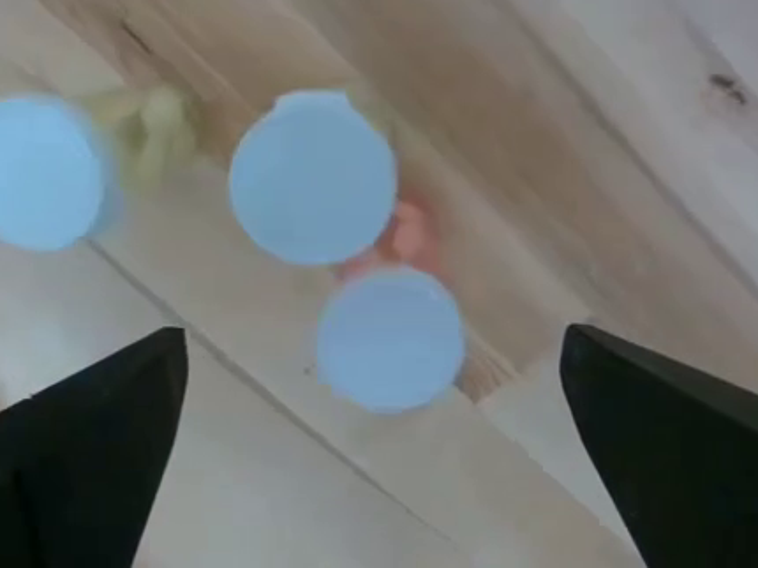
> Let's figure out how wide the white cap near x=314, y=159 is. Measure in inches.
1.0 in
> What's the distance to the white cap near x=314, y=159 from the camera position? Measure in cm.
8.6 cm
